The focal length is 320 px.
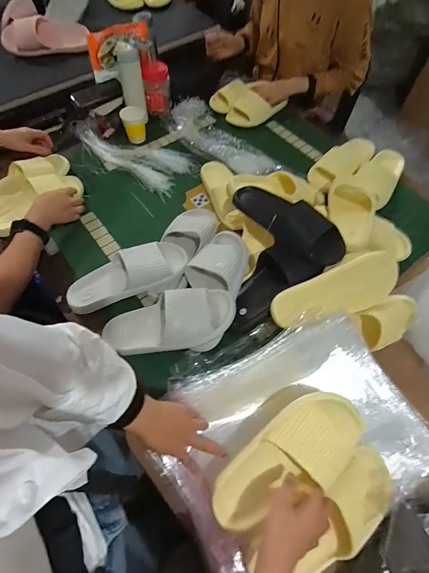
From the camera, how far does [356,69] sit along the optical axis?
3.185 feet

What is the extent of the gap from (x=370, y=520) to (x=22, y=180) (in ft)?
3.27

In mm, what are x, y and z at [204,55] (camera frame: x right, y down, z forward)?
(-31, -709, 983)

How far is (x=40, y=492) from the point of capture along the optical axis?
202mm

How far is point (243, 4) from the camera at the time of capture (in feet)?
4.36

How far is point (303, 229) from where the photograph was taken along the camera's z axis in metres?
0.63

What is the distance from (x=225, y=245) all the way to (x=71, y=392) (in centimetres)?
45.8

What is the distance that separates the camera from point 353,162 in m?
0.86

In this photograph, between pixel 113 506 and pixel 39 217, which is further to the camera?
pixel 39 217

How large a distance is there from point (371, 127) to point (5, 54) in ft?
5.85

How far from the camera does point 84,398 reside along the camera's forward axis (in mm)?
342

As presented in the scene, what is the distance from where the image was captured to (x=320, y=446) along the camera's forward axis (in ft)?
1.59

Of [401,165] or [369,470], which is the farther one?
[401,165]

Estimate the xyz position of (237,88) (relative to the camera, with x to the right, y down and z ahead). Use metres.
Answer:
(0.074, -0.639, 1.035)

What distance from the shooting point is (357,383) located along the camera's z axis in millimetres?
585

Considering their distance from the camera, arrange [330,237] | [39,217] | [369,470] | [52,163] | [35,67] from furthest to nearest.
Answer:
[35,67], [52,163], [39,217], [330,237], [369,470]

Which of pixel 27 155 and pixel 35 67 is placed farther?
pixel 35 67

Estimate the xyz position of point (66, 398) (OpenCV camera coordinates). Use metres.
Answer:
(-0.154, 0.116, 0.333)

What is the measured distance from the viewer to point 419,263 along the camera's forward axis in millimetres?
760

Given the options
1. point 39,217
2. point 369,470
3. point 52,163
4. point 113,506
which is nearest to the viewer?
point 113,506

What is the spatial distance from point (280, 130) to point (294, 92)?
5.57 inches

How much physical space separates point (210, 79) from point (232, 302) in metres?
0.81

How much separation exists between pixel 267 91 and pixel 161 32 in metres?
0.38
